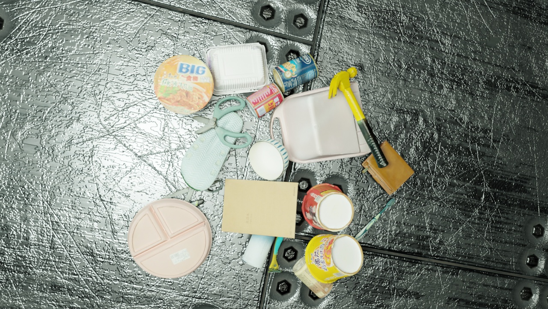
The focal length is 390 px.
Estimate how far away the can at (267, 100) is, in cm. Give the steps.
Edge pixels: (250, 109), (280, 90)
True size parallel to the image plane ~ 10.0 cm
Size in pixels = sqrt((280 - 250)**2 + (109 - 90)**2) = 36 px
Depth = focal length * true size / size in pixels = 390 * 10.0 / 36 = 108.3 cm
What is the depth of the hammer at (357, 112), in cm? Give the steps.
Edge pixels: (348, 68), (381, 167)
True size parallel to the image plane ~ 29.8 cm
Size in pixels = sqrt((381 - 348)**2 + (167 - 68)**2) = 104 px
Depth = focal length * true size / size in pixels = 390 * 29.8 / 104 = 111.8 cm
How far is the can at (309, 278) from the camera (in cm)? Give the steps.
Edge pixels: (295, 263), (328, 293)
True size parallel to the image plane ~ 12.9 cm
Size in pixels = sqrt((328 - 295)**2 + (293 - 263)**2) = 45 px
Depth = focal length * true size / size in pixels = 390 * 12.9 / 45 = 111.8 cm
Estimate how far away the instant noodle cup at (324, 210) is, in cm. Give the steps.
Edge pixels: (301, 208), (353, 208)
True size parallel to the image plane ~ 14.8 cm
Size in pixels = 353 - 301 = 52 px
Depth = focal length * true size / size in pixels = 390 * 14.8 / 52 = 111.0 cm
